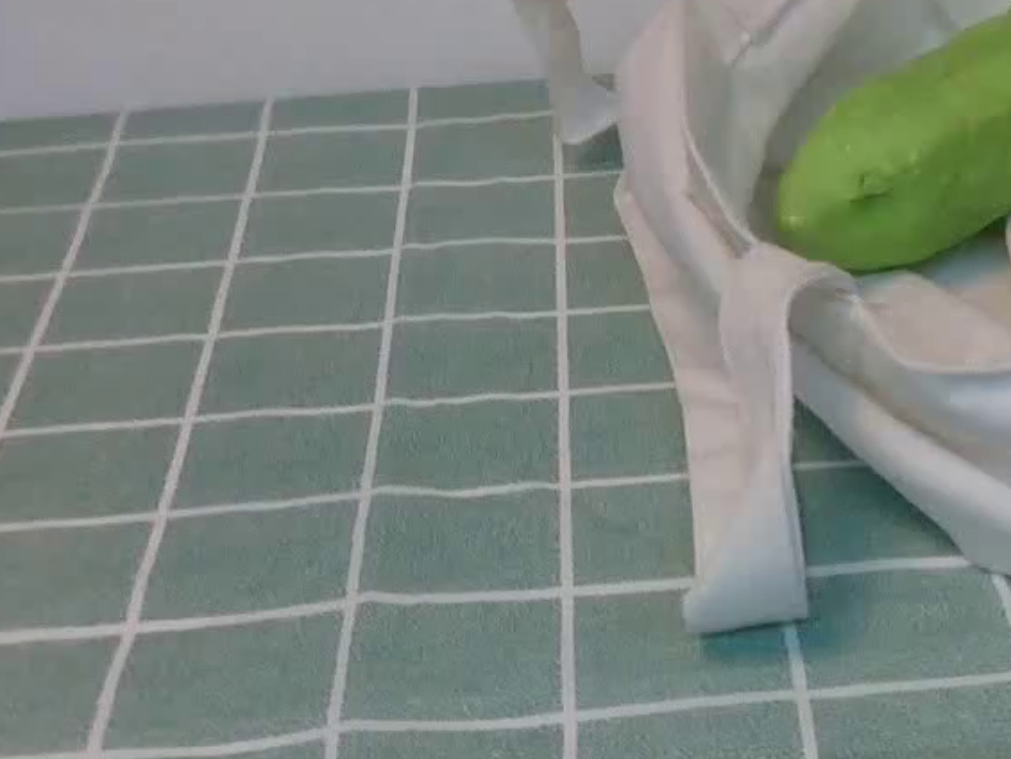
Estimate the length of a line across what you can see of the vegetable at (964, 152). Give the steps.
Physical size ≈ 4.8 cm
Edge pixels: (915, 59), (999, 219)
Size in the image = √((999 - 915)² + (219 - 59)²) = 181 px
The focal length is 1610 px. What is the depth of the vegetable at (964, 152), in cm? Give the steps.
Distance from the camera = focal length × physical size / size in the image = 1610 × 4.8 / 181 = 42.7 cm
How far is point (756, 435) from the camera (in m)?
0.313
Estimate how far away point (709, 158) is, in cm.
39.3
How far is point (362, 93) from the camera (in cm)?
55.4
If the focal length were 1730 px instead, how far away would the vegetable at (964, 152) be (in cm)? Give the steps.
Distance from the camera = focal length × physical size / size in the image = 1730 × 4.8 / 181 = 45.9 cm
